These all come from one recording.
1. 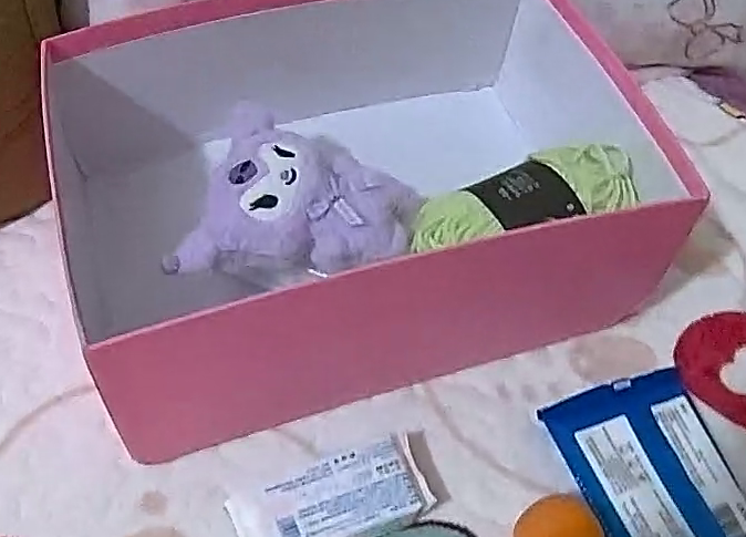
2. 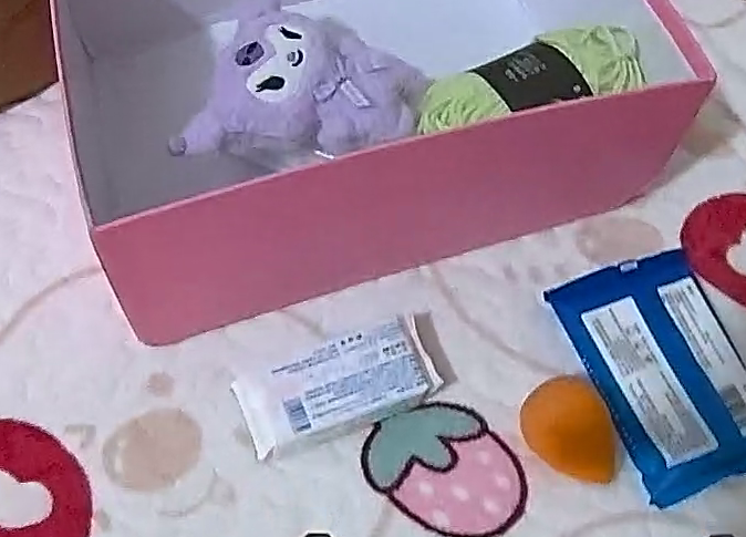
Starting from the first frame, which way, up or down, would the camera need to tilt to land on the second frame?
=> Down.
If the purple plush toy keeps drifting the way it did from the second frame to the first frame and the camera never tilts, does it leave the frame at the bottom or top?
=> Bottom.
